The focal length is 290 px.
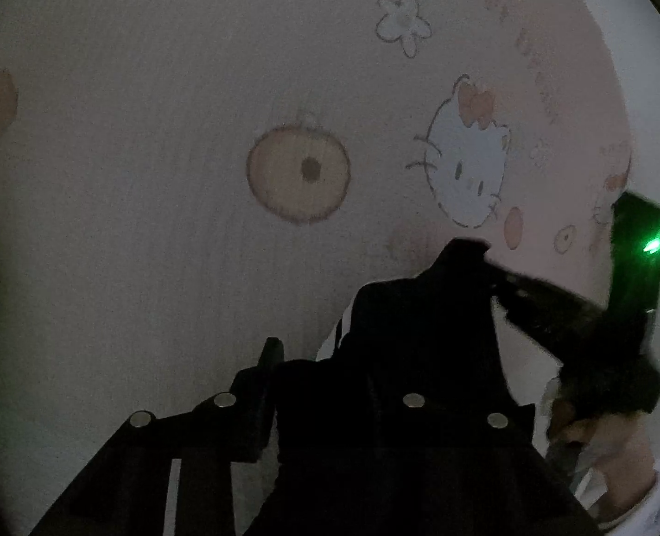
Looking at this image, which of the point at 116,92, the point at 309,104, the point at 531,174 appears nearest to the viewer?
the point at 116,92

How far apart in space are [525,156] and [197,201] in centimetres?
36.9

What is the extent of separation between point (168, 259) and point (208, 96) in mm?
91

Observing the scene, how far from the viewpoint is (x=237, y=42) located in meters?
0.120

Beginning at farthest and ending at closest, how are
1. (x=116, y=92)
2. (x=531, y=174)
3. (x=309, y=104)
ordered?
1. (x=531, y=174)
2. (x=309, y=104)
3. (x=116, y=92)

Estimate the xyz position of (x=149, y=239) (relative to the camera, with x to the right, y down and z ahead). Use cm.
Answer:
(-9.1, -1.5, 12.5)

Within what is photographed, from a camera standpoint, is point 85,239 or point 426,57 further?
point 426,57

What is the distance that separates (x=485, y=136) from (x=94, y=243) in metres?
0.325

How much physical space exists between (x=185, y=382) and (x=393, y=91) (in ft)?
0.747

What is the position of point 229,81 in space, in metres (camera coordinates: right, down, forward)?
(-0.055, -0.104, 0.128)

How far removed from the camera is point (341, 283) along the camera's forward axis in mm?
184

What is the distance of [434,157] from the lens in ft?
0.698

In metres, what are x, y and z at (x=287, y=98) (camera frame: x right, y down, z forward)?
(-0.024, -0.099, 0.146)

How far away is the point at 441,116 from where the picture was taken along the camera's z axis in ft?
0.658

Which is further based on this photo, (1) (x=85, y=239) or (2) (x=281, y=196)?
(2) (x=281, y=196)

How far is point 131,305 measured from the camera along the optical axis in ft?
0.385

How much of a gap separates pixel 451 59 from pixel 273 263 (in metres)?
0.223

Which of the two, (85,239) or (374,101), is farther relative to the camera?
(374,101)

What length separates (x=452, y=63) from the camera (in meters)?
0.183

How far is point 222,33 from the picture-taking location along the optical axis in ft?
0.372

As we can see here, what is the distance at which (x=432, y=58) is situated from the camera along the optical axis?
0.570 feet

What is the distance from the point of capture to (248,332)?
0.494 ft

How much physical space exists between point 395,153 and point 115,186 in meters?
0.181
